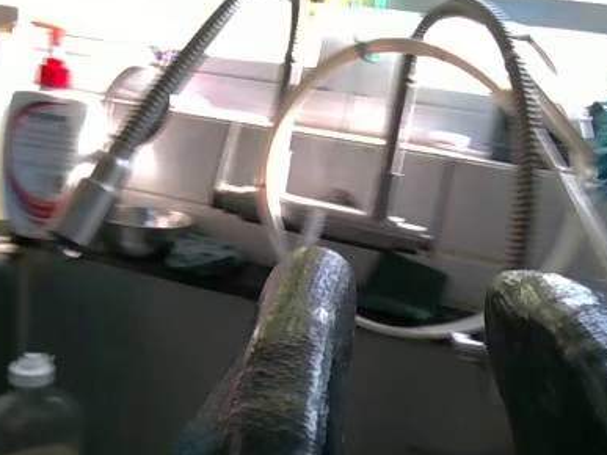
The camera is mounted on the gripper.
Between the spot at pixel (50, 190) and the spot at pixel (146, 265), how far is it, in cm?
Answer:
11.3 centimetres
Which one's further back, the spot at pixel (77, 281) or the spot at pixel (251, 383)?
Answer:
the spot at pixel (77, 281)
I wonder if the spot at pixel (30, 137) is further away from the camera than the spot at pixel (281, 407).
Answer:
yes
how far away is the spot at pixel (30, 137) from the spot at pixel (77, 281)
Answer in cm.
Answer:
13.5 centimetres
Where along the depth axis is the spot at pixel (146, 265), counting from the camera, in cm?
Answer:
54.9 centimetres
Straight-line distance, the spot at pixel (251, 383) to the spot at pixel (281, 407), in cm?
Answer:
0.5 centimetres
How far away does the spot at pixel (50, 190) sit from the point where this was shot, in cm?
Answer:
56.7 centimetres
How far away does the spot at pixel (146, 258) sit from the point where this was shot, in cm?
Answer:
55.8 centimetres
